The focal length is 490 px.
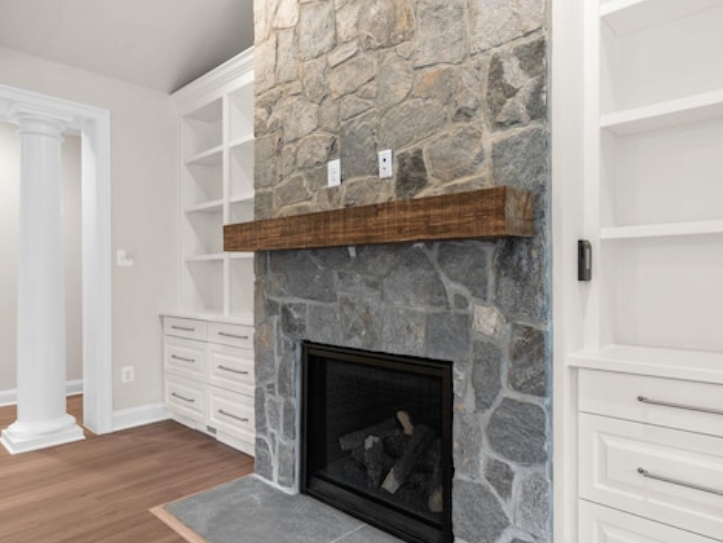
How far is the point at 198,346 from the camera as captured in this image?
11.3 ft

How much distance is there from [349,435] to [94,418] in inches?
86.6

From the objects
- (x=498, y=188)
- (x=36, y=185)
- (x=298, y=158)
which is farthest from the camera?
(x=36, y=185)

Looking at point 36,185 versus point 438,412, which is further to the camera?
point 36,185

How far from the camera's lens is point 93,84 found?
3.51 m

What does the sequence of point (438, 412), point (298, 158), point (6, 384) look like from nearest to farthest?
point (438, 412) < point (298, 158) < point (6, 384)

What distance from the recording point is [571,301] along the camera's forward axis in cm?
161

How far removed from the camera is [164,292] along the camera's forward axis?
3.85m

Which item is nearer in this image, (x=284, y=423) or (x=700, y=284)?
(x=700, y=284)

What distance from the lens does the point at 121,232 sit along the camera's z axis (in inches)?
142

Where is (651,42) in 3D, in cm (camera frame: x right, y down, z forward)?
(101, -79, 170)

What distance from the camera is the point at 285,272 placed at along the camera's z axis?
2.49 meters

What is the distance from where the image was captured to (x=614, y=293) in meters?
1.78

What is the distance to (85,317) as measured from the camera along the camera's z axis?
11.9 ft

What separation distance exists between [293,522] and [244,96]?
8.61 ft

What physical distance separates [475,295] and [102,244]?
2.87 m

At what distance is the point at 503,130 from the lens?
1.65 metres

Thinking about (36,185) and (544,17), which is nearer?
(544,17)

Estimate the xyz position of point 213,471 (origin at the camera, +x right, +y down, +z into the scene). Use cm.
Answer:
(-84, 114, 283)

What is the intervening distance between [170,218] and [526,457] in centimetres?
323

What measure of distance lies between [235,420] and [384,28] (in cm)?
237

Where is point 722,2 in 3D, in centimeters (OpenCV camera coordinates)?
(114, -85, 154)

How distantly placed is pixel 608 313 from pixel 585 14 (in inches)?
40.8
